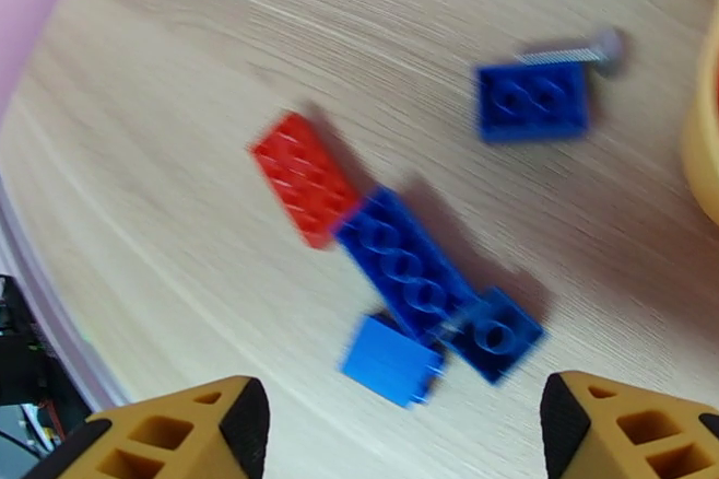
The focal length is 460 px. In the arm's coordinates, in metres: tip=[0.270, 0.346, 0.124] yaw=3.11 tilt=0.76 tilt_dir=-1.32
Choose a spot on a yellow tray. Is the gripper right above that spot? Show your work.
Yellow tray: pixel (712, 156)
Where the gripper would land: (464, 345)
Error right in the image ≈ 0.094 m
Error up in the image ≈ 0.060 m
Image right, in the arm's axes = (cos(yaw), sin(yaw)) = (cos(3.11), sin(3.11)) = (-1.000, 0.032)
Image up, in the arm's axes = (-sin(yaw), cos(yaw)) = (-0.032, -1.000)
Move = error right × image right + error up × image up = 0.094 × (-1.000, 0.032) + 0.060 × (-0.032, -1.000) = (-0.096, -0.057) m
Goal = tip + move = (0.270, 0.346) + (-0.096, -0.057) = (0.174, 0.289) m
Distance to move = √((-0.096)² + (-0.057)²) = 0.112 m
Lined up (within 0.02 m)? 0.112 ≥ 0.02, so no
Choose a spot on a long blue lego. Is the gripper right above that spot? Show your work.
Long blue lego: pixel (407, 260)
Where the gripper would land: (464, 345)
Error right in the image ≈ -0.025 m
Error up in the image ≈ 0.036 m
Image right, in the arm's axes = (cos(yaw), sin(yaw)) = (cos(3.11), sin(3.11)) = (-1.000, 0.032)
Image up, in the arm's axes = (-sin(yaw), cos(yaw)) = (-0.032, -1.000)
Move = error right × image right + error up × image up = -0.025 × (-1.000, 0.032) + 0.036 × (-0.032, -1.000) = (0.024, -0.037) m
Goal = tip + move = (0.270, 0.346) + (0.024, -0.037) = (0.294, 0.309) m
Distance to move = √(0.024² + (-0.037)²) = 0.044 m
Lined up (within 0.02 m)? 0.044 ≥ 0.02, so no
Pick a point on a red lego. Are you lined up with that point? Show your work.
Red lego: pixel (305, 179)
Where the gripper would land: (464, 345)
Error right in the image ≈ -0.073 m
Error up in the image ≈ 0.076 m
Image right, in the arm's axes = (cos(yaw), sin(yaw)) = (cos(3.11), sin(3.11)) = (-1.000, 0.032)
Image up, in the arm's axes = (-sin(yaw), cos(yaw)) = (-0.032, -1.000)
Move = error right × image right + error up × image up = -0.073 × (-1.000, 0.032) + 0.076 × (-0.032, -1.000) = (0.071, -0.078) m
Goal = tip + move = (0.270, 0.346) + (0.071, -0.078) = (0.341, 0.268) m
Distance to move = √(0.071² + (-0.078)²) = 0.105 m
Lined up (within 0.02 m)? 0.105 ≥ 0.02, so no
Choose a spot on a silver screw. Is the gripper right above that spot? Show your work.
Silver screw: pixel (570, 51)
Where the gripper would land: (464, 345)
Error right in the image ≈ 0.055 m
Error up in the image ≈ 0.127 m
Image right, in the arm's axes = (cos(yaw), sin(yaw)) = (cos(3.11), sin(3.11)) = (-1.000, 0.032)
Image up, in the arm's axes = (-sin(yaw), cos(yaw)) = (-0.032, -1.000)
Move = error right × image right + error up × image up = 0.055 × (-1.000, 0.032) + 0.127 × (-0.032, -1.000) = (-0.059, -0.125) m
Goal = tip + move = (0.270, 0.346) + (-0.059, -0.125) = (0.211, 0.221) m
Distance to move = √((-0.059)² + (-0.125)²) = 0.138 m
Lined up (within 0.02 m)? 0.138 ≥ 0.02, so no
